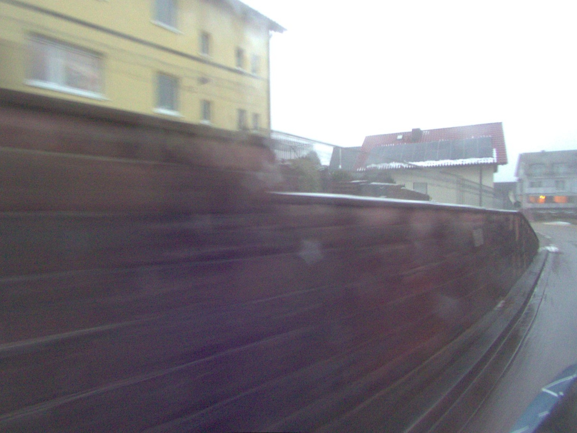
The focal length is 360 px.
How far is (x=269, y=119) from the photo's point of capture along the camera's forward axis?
263 centimetres

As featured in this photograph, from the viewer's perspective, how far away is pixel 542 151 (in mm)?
79491

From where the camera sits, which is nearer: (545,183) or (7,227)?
(7,227)

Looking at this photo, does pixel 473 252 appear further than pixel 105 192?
Yes

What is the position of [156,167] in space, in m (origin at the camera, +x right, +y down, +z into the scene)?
(-0.64, -0.23, 1.68)

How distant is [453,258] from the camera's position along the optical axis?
14.1 ft

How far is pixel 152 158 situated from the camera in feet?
5.57

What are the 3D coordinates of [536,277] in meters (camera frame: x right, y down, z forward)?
(5.76, 1.37, 8.78)

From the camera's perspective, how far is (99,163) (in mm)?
1544

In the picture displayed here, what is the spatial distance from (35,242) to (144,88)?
3.35ft

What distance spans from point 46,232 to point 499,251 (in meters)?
6.44

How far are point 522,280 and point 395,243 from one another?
21.2 ft

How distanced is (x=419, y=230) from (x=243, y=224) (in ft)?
7.43

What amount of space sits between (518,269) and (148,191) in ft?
27.9

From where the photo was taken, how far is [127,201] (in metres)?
1.61

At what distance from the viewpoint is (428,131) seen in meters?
37.4

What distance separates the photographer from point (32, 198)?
1347 millimetres

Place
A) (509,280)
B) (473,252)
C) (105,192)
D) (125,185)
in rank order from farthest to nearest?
(509,280), (473,252), (125,185), (105,192)

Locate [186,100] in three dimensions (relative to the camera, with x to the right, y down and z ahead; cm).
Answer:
(-64, -70, 220)

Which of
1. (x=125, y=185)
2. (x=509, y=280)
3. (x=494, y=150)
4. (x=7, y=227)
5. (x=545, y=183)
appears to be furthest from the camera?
(x=545, y=183)

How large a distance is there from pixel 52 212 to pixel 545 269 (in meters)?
12.0

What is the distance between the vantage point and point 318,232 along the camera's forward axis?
252 centimetres

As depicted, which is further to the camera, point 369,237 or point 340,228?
point 369,237
